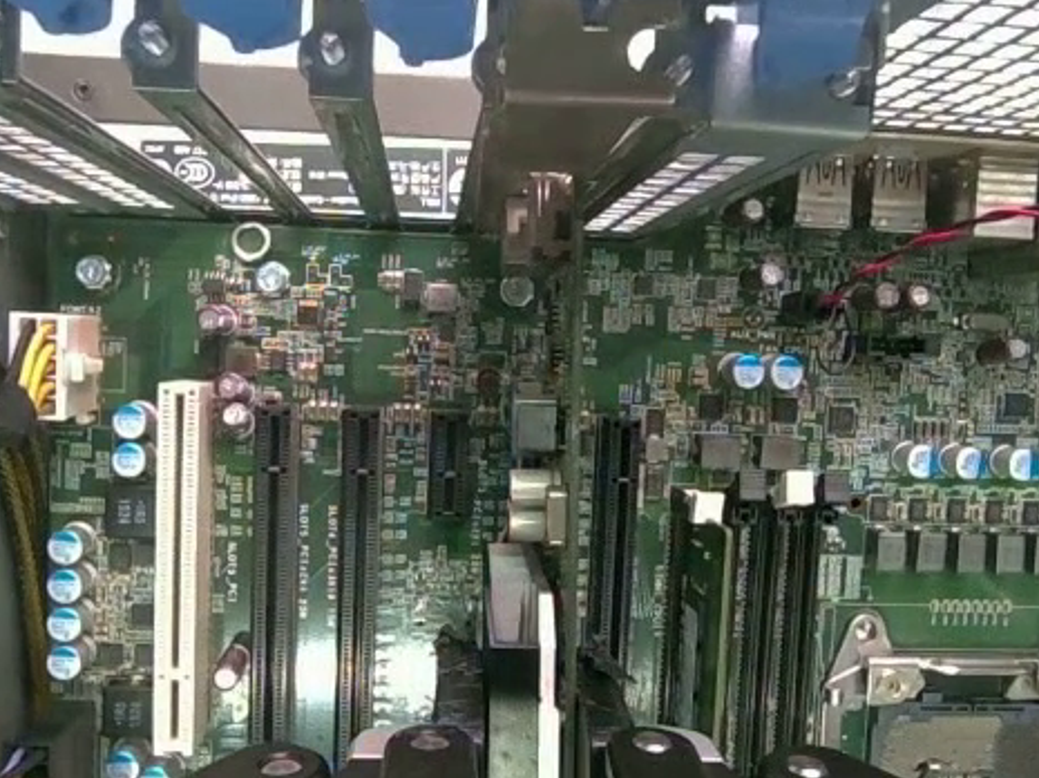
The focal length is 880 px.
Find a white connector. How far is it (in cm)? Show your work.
Location: (74, 383)
Edge pixels: (55, 314), (55, 421)
Size in the image = 421 − 314 = 107 px
Physical size ≈ 2.3 cm
Depth = focal length × physical size / size in the image = 880 × 2.3 / 107 = 18.9 cm
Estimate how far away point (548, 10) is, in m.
0.10
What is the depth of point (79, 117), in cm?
12.0
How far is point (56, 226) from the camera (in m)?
0.20
